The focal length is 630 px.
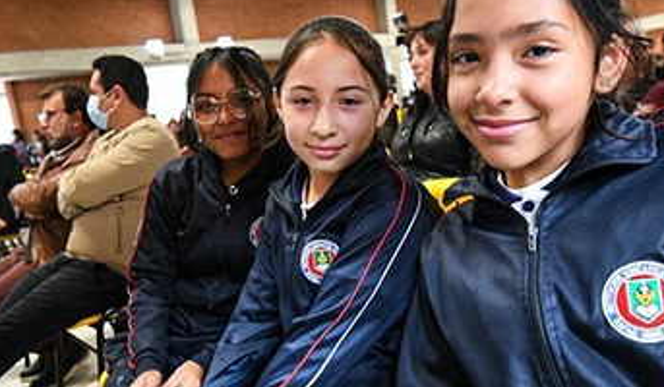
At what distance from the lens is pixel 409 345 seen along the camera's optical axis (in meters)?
1.00

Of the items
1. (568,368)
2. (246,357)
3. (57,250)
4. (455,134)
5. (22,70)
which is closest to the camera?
(568,368)

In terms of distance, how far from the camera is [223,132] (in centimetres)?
173

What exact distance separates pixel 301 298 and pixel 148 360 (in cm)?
58

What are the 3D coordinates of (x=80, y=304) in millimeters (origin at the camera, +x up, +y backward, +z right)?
(-442, -2422, -1000)

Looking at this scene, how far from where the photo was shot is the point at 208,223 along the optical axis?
5.82ft

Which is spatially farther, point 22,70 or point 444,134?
point 22,70

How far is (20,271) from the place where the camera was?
3107 mm

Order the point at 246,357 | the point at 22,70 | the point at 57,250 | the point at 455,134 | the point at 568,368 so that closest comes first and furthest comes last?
the point at 568,368 < the point at 246,357 < the point at 455,134 < the point at 57,250 < the point at 22,70

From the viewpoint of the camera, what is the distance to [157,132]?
2553mm

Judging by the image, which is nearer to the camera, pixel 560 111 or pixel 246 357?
pixel 560 111

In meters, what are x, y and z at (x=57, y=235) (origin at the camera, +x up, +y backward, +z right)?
(-0.20, -2.94, -1.32)

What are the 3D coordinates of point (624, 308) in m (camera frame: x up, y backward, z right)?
(-0.15, -0.79, 0.36)

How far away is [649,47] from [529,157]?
0.29 metres

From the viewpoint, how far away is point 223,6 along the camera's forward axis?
13.0 meters

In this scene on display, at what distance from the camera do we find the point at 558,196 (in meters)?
0.87

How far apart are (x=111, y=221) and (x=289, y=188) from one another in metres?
1.25

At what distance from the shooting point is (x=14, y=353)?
2379 millimetres

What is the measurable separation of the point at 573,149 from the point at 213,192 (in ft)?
3.60

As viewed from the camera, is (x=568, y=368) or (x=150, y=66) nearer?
(x=568, y=368)

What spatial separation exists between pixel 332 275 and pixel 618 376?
0.55 m

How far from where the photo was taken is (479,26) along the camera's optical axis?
34.3 inches

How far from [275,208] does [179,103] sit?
11.7 meters
